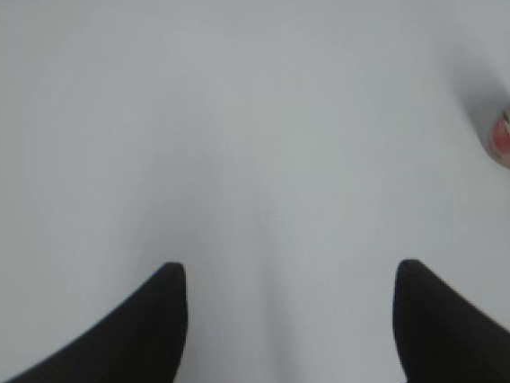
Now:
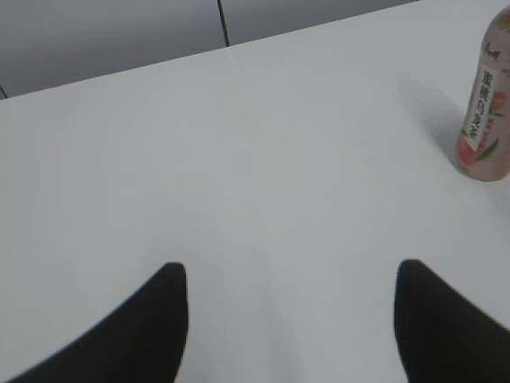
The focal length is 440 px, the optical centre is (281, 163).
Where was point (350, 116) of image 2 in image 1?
[378, 72]
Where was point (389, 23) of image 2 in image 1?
out of view
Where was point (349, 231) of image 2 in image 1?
[363, 212]
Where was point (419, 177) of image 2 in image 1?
[446, 158]
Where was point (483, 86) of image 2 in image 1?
out of view
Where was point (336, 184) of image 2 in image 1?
[354, 155]
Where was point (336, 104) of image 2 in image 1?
[364, 56]
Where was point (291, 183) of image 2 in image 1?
[305, 147]
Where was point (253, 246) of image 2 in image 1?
[259, 216]
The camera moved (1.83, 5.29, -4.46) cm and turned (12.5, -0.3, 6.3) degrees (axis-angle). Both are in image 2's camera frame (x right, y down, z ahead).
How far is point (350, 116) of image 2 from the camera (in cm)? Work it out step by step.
Same point in image 1: (378, 72)
Lens distortion: small
With the camera's turn undone = (378, 72) rotated by (-12.5, 0.3, -6.3) degrees = (373, 159)
Shift in y = 159 − 116 = 43 px
Pixels from centre = 159 − 163 = -4 px
Depth = (focal length × move down − pixels from centre × move ahead) / shift = (440 × 5.29 − (-4) × (-4.46)) / 43 = (2327.6 − 17.84) / 43 = 2309.76 / 43 = 53.7 cm
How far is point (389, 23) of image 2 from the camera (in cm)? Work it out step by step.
Same point in image 1: out of view, so can't triangulate
Estimated depth ≈ 66.4 cm
